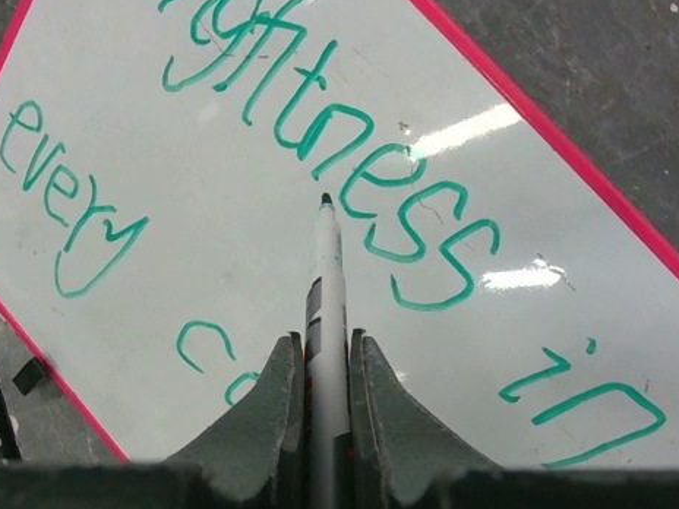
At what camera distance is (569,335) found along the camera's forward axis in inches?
9.41

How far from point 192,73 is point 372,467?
24.5 cm

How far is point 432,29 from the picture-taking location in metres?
0.23

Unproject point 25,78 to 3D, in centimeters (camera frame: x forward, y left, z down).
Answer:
(32.7, 16.1, -9.0)

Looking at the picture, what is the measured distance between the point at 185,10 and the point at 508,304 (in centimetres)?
18.5

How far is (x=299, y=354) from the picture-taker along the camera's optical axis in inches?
4.81

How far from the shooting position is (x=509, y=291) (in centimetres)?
24.5

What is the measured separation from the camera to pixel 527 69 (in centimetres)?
47.3

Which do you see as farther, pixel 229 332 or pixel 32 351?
pixel 32 351

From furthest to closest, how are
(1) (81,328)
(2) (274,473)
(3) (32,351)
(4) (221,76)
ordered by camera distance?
1. (3) (32,351)
2. (1) (81,328)
3. (4) (221,76)
4. (2) (274,473)

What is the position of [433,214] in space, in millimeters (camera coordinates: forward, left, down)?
(251, -37, -16)

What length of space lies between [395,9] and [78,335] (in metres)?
0.25

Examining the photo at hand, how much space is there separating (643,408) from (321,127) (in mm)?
166

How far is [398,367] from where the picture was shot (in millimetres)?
274

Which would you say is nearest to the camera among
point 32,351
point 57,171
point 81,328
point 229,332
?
point 229,332

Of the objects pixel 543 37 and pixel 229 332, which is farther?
pixel 543 37

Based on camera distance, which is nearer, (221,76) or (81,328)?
(221,76)

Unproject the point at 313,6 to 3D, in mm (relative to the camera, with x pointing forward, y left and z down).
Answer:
(252, 10, -97)

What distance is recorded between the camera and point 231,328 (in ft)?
1.01

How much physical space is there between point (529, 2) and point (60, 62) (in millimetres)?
343

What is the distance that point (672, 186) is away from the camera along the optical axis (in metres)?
0.46

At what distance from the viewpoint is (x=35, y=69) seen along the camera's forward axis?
32.3 cm

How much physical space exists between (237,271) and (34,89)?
145 mm
